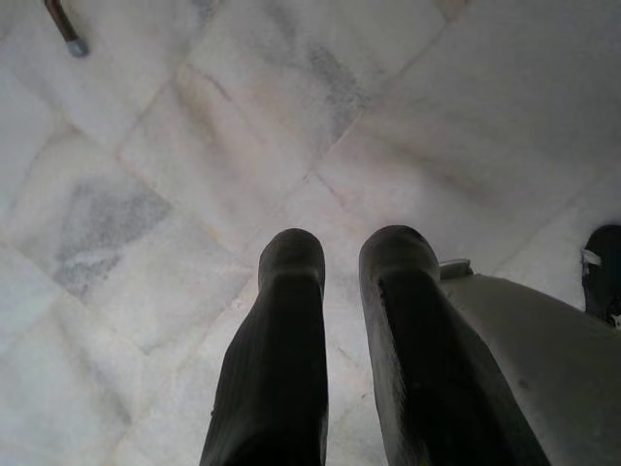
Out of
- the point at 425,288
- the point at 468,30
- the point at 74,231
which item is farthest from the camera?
the point at 74,231

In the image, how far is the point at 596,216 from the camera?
1.820ft

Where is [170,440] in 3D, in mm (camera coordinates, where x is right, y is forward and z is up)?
(-242, 664, -351)

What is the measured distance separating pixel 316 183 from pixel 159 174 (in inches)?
9.79

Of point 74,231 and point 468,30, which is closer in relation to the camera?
point 468,30

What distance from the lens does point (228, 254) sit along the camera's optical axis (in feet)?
2.032

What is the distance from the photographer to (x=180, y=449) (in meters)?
0.662

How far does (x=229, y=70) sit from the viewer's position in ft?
1.936

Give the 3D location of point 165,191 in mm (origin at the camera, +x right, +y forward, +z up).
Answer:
(-233, 621, 64)

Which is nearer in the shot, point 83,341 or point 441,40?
point 441,40

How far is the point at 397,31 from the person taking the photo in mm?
576

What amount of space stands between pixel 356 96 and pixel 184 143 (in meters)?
0.271

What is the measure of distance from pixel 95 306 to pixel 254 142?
38.3cm

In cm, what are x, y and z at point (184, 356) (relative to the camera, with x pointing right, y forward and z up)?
(-21.1, 64.6, -20.4)

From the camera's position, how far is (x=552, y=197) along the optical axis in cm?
55.9

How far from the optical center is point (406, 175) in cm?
57.5

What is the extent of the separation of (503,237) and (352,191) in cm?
22.7

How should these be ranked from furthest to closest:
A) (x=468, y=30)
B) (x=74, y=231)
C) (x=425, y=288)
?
(x=74, y=231) > (x=468, y=30) > (x=425, y=288)

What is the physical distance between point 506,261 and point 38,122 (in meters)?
0.759

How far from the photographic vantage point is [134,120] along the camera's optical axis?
0.615 meters

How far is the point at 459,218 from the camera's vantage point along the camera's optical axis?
0.573 m

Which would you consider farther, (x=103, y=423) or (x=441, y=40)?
(x=103, y=423)

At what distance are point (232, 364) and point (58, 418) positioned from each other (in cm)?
81.0
